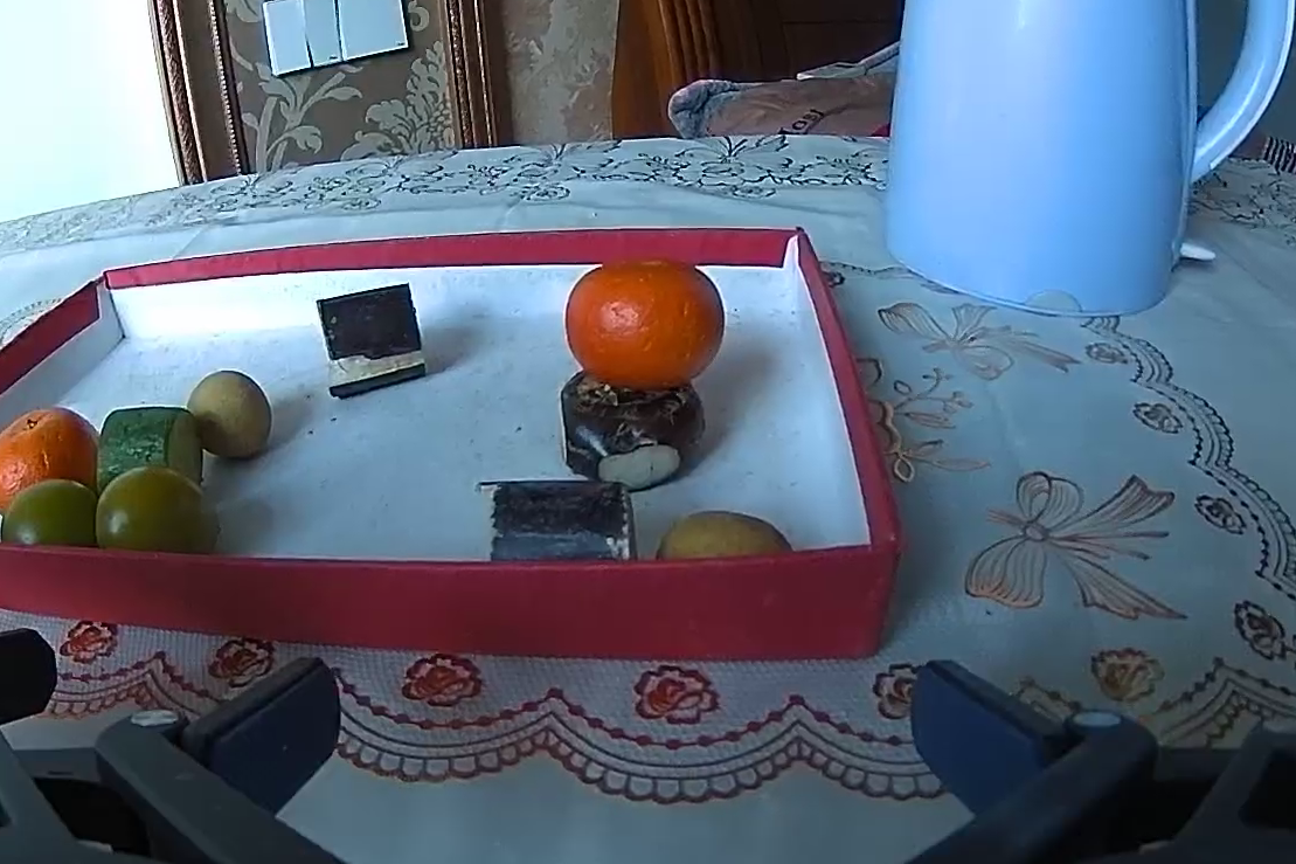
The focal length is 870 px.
Operator: To protect a centred gripper from the tray located at (x=355, y=529), on which side should a bumper pad go, left or right?
Robot: left
Operator: To keep the tall pale-blue electric kettle from colliding with the yellowish fruit located at (x=706, y=533), which sideways direction in the image should it not be moved, right or left?
Robot: left
Operator: To get the tall pale-blue electric kettle sharp after focusing on the yellowish fruit located at (x=706, y=533), would the focus have to move closer in?
Robot: no
Operator: If the tall pale-blue electric kettle should be pushed away from the orange located at (x=640, y=323), do the fingers go on its right or left side in the camera image?
Robot: left
Operator: Pulled directly away from the camera, would the tall pale-blue electric kettle lead the way ahead of the yellowish fruit located at (x=706, y=533)?
Robot: yes
Operator: Suppose two grippers wait at opposite side edges of the image. Which one, left or right, has the shorter reach to the tray located at (x=355, y=529)?
Robot: left
